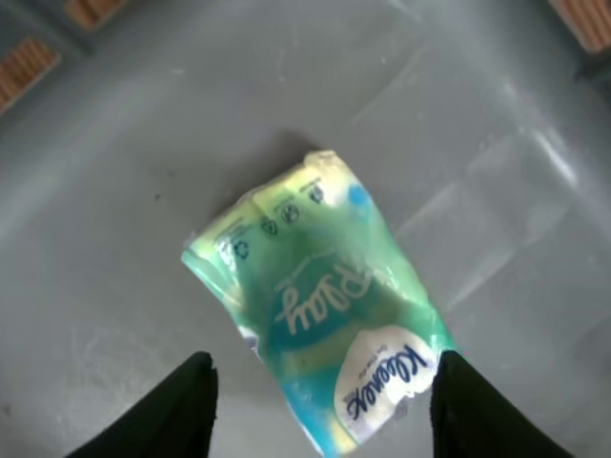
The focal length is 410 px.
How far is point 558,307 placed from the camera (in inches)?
5.45

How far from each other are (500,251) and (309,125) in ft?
0.247

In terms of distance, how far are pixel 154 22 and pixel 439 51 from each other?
3.41 inches

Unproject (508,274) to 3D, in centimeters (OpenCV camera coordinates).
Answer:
(6.8, 1.5, 13.7)

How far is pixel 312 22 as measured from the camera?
12.7cm

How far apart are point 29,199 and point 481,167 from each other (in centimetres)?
14.4

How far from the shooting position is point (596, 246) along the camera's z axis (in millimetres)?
137

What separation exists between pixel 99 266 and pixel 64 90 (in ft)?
0.175

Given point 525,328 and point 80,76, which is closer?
point 80,76

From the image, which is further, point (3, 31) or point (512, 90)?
point (512, 90)

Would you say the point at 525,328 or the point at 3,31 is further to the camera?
the point at 525,328

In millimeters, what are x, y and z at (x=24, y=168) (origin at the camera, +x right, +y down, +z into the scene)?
(-85, -18, 124)

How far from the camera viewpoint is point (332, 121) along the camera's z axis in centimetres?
13.0

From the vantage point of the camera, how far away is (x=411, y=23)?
0.129m

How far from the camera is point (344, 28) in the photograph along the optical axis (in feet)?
0.419

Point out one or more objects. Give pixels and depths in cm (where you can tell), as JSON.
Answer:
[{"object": "tissue pack", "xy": [312, 305]}, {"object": "basket", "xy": [50, 229], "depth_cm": 13.0}]

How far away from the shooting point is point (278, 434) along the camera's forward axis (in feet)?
0.456

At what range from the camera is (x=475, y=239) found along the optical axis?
0.136 metres
